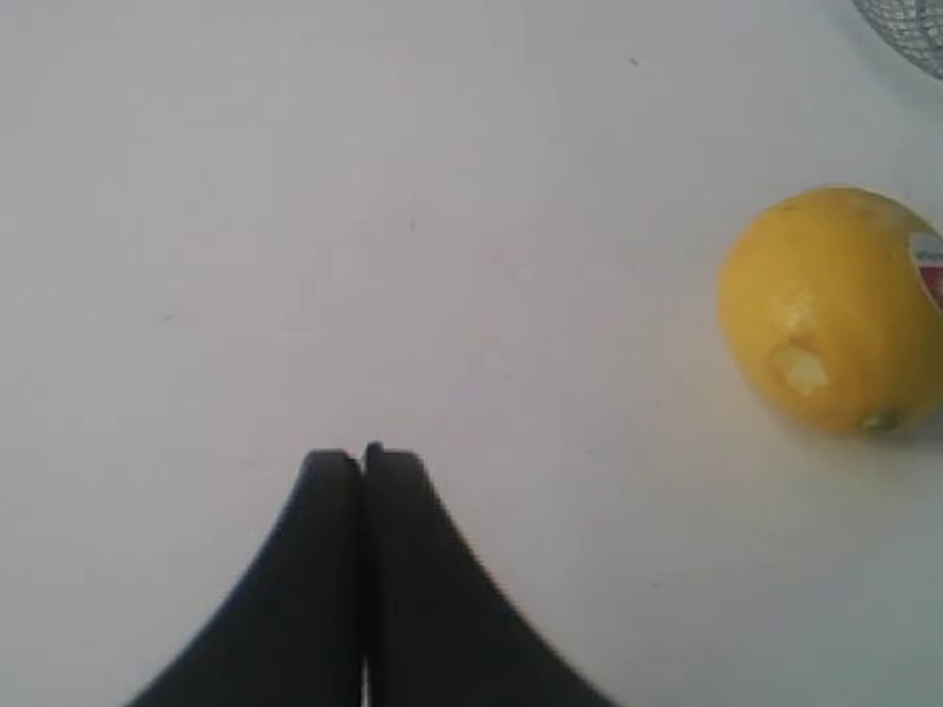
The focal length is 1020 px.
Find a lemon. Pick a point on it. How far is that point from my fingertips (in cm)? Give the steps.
Where the fingertips would meet: at (362, 526), depth ≈ 12.0 cm
Lemon: at (843, 299), depth ≈ 23.7 cm
Forward = object depth - fingertip depth = 23.7 - 12.0 = 11.7 cm
Right of the fingertips ≈ 11.2 cm
Down from the fingertips ≈ -2.1 cm
Total distance = √(forward² + right² + down²) = √(11.7² + 11.2² + (-2.1)²) = 16.3 cm
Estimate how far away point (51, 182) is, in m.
0.393
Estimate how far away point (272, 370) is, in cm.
30.9
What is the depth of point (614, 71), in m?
0.395
